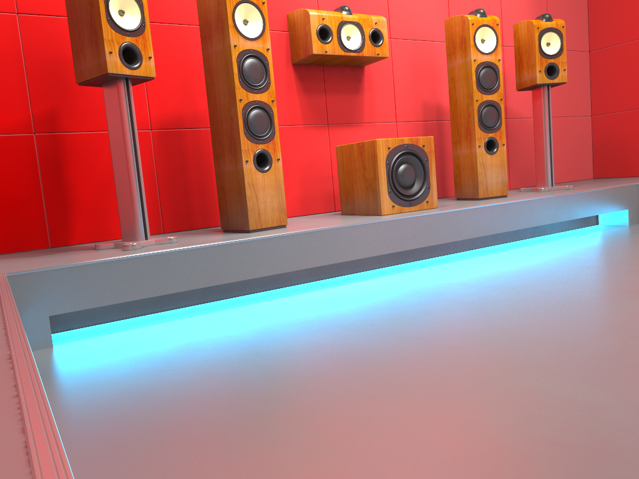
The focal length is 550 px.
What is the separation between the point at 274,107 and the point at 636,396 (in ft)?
5.85

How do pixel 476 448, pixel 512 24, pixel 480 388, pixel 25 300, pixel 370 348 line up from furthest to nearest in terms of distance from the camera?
1. pixel 512 24
2. pixel 25 300
3. pixel 370 348
4. pixel 480 388
5. pixel 476 448

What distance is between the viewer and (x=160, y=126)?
105 inches

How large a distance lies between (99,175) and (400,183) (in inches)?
55.3

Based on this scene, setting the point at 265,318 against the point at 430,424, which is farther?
the point at 265,318

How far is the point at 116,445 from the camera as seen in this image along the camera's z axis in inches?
40.0

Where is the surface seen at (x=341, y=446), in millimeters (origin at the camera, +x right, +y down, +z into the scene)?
(38, 351, 940)

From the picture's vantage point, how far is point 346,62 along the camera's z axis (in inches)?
122

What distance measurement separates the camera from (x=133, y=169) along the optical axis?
2112mm

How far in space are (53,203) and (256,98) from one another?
101 cm

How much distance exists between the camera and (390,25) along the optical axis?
3.34 m

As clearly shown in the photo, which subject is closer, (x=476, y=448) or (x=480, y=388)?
(x=476, y=448)

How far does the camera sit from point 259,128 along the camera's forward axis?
233cm

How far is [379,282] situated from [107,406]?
132cm

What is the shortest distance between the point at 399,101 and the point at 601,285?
1864mm

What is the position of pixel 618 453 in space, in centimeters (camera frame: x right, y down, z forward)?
(46, 33, 84)

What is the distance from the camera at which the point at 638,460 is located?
0.82 m

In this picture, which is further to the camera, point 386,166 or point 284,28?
point 284,28

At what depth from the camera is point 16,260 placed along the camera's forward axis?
6.72 feet

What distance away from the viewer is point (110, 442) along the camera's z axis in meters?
1.03

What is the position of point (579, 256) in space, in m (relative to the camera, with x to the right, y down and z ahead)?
(1.18, 0.07, 2.51)

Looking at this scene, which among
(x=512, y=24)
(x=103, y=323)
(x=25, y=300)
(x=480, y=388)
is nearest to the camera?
(x=480, y=388)

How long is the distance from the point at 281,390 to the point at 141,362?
1.61ft
